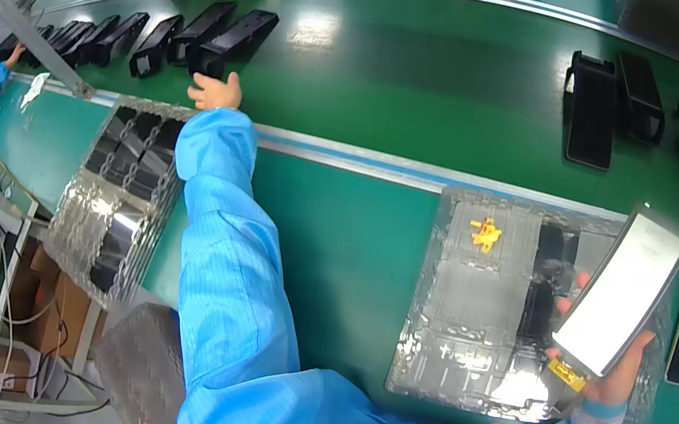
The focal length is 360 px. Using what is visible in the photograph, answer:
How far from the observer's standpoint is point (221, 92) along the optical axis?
52.2 centimetres

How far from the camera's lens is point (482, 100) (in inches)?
37.93

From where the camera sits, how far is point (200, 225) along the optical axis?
1.178 ft

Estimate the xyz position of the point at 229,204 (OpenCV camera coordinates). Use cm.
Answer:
(-12.0, -0.6, 37.9)

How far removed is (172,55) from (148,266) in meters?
0.47

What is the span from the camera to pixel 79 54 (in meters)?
0.84

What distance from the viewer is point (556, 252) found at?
1.317 feet

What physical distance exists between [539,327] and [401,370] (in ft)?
0.58

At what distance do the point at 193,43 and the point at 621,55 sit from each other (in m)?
0.91

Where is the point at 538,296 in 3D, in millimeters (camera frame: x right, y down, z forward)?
(244, 112, 388)

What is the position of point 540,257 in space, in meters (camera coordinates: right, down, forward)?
(0.255, 0.066, 0.405)

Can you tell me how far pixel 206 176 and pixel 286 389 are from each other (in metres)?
0.26

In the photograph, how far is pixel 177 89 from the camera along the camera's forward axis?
0.70m

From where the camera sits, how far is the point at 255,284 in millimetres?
324

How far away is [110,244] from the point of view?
1.00 meters

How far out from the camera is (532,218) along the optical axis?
42.7 centimetres

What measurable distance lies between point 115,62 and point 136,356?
0.78 meters
